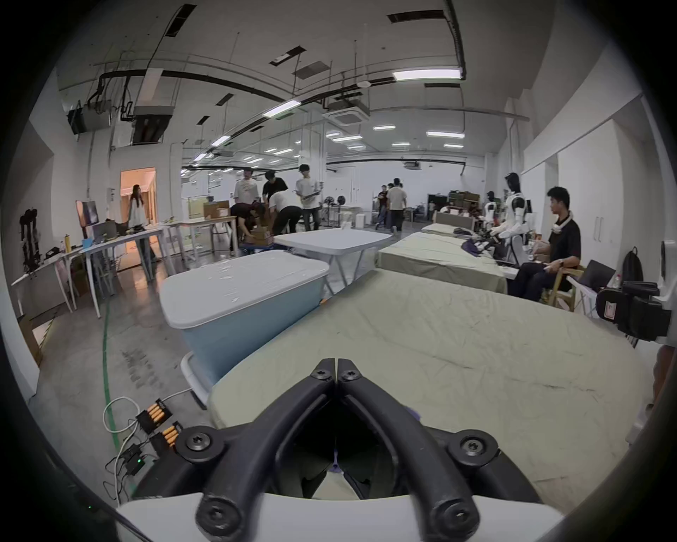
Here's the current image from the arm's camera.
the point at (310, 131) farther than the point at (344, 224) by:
5.88 metres
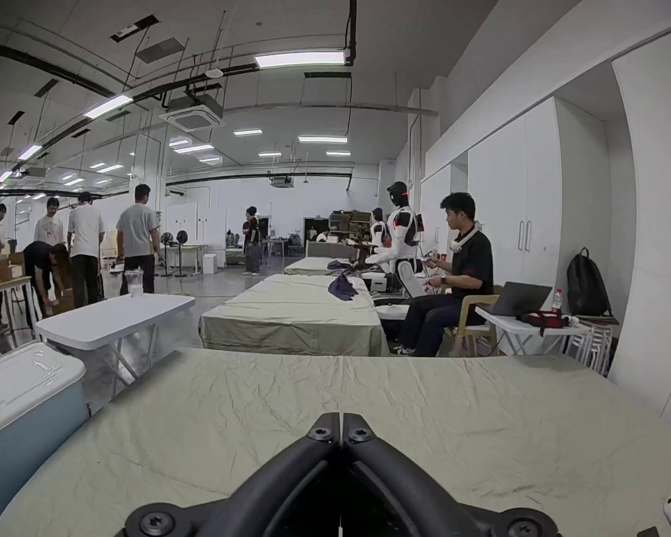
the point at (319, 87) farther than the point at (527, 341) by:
4.61 metres
